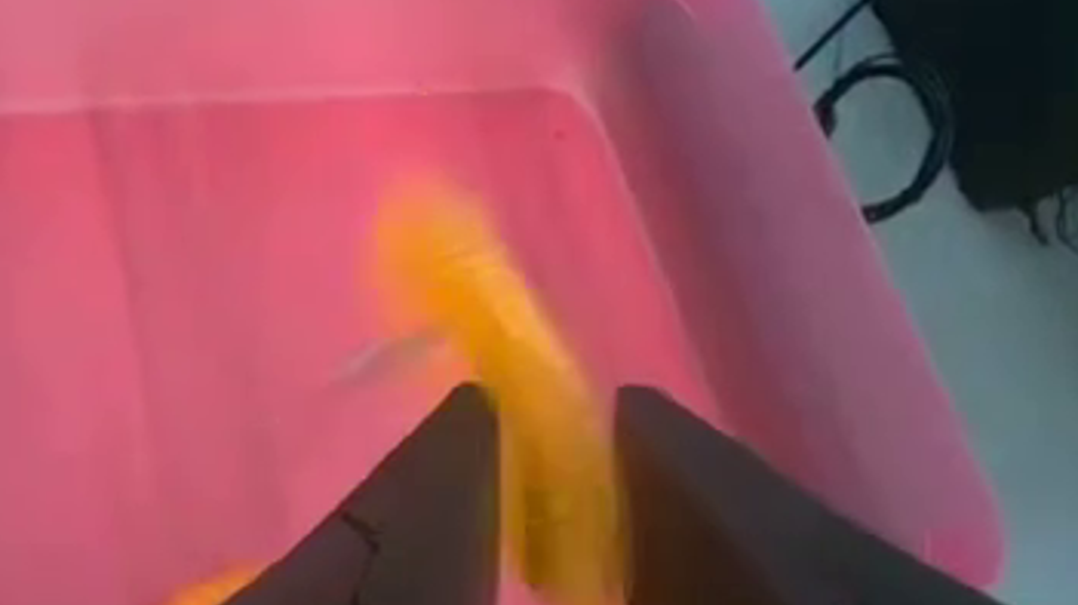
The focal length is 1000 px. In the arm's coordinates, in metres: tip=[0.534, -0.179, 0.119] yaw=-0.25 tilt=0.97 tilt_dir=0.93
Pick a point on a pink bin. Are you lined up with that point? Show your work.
Pink bin: pixel (7, 112)
Going straight down, the gripper lands at: (544, 436)
Error right in the image: about -0.063 m
Error up in the image: about 0.101 m
Image right, in the arm's axes = (cos(yaw), sin(yaw)) = (cos(-0.25), sin(-0.25)) = (0.969, -0.247)
Image up, in the arm's axes = (-sin(yaw), cos(yaw)) = (0.247, 0.969)
Move = error right * image right + error up * image up = -0.063 * (0.969, -0.247) + 0.101 * (0.247, 0.969) = (-0.036, 0.113) m
Target = tip + move = (0.534, -0.179) + (-0.036, 0.113) = (0.498, -0.066) m
Distance to move = sqrt((-0.036)^2 + 0.113^2) = 0.119 m
Lined up (within 0.02 m)? 0.119 >= 0.02, so no
